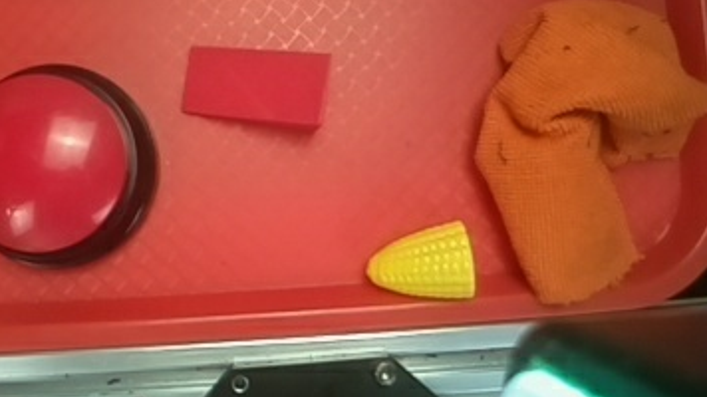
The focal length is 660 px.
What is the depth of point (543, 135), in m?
0.27
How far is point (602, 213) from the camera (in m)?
0.27
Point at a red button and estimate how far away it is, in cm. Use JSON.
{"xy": [44, 157], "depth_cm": 25.9}
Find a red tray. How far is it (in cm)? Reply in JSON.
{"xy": [261, 284], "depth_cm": 28.8}
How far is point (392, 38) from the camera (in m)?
0.29
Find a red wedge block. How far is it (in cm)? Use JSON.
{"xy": [257, 84], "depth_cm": 28.6}
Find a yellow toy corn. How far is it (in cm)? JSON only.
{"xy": [427, 264], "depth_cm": 27.7}
